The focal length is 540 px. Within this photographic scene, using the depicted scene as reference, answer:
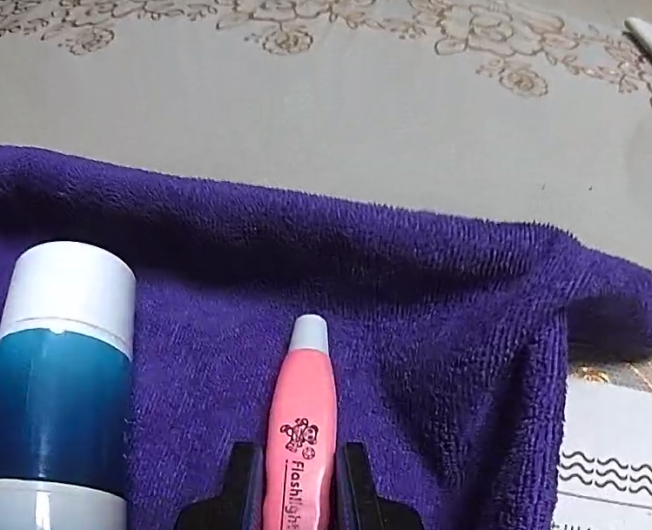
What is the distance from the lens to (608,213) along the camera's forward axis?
18.2 centimetres

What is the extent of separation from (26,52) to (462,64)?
239mm

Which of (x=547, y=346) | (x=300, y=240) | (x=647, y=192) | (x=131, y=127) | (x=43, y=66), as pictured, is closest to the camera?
(x=547, y=346)

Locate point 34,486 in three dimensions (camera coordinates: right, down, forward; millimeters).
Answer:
(-57, 42, 87)

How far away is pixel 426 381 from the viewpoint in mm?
126

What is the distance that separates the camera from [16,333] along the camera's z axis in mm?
108

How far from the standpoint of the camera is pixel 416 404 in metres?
0.127

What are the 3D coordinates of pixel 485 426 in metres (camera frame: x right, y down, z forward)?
(0.036, 0.035, 0.112)

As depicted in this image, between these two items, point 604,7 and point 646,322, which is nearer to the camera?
point 646,322

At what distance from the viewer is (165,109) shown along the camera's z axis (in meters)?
0.217

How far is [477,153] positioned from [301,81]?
8.2cm

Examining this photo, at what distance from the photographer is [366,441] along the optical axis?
12.8 cm

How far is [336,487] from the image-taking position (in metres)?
0.108

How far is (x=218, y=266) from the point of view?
14.6cm

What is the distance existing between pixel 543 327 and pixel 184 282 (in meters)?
0.099

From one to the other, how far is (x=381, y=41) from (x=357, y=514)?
22.1 centimetres

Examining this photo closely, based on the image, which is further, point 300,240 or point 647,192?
point 647,192

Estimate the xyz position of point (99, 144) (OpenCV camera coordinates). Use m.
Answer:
(-0.093, -0.052, 0.206)

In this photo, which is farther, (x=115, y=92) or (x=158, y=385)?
(x=115, y=92)

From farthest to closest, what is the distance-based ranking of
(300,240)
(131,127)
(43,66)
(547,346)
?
(43,66)
(131,127)
(300,240)
(547,346)

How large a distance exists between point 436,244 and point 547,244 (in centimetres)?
2.7

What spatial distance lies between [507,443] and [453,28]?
0.223m

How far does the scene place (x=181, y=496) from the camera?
119 millimetres
